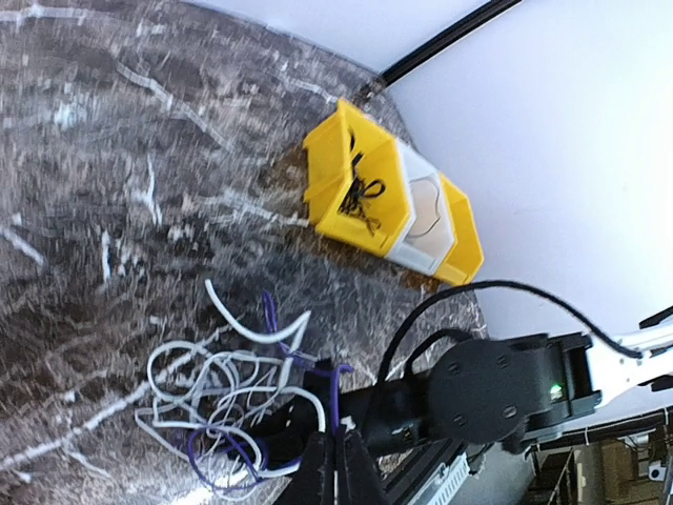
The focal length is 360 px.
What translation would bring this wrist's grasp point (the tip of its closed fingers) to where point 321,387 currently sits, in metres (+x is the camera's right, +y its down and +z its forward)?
(-0.007, 0.035, 0.137)

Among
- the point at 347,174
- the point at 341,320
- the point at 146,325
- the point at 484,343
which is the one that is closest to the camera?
the point at 484,343

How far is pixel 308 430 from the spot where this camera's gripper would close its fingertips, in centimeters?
14.0

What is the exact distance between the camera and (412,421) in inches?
8.83

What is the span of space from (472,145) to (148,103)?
2.278 feet

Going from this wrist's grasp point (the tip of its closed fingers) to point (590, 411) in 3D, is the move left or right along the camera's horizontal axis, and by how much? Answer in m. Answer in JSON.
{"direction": "right", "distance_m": 0.199}

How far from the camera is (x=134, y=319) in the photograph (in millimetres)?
254

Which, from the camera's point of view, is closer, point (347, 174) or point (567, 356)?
point (567, 356)

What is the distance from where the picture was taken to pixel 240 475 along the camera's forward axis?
0.865 ft

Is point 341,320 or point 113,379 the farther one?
point 341,320

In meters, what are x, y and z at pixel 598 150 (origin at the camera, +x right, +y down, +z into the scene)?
(0.562, -0.213, 0.579)

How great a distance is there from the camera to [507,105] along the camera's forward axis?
27.47 inches

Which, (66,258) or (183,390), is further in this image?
(183,390)

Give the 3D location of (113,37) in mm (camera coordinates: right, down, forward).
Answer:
(-246, -248, 311)

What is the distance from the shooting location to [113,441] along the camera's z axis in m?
0.206

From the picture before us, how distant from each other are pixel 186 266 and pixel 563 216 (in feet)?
2.369

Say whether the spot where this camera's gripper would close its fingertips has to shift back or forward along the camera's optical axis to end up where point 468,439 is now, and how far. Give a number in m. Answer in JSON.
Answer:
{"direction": "forward", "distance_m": 0.064}

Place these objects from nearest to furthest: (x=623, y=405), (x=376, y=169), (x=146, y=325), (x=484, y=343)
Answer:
(x=484, y=343) < (x=146, y=325) < (x=376, y=169) < (x=623, y=405)

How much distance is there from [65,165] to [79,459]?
0.234 metres

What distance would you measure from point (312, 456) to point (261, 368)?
25.8cm

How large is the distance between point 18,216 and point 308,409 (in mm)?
262

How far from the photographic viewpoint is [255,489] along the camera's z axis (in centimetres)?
26.6

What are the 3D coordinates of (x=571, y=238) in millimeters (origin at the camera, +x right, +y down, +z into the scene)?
(518, -33, 645)

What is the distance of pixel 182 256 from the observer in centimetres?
30.5

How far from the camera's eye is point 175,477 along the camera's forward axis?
0.226 metres

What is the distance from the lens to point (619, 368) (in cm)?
21.7

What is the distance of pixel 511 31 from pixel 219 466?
95.1cm
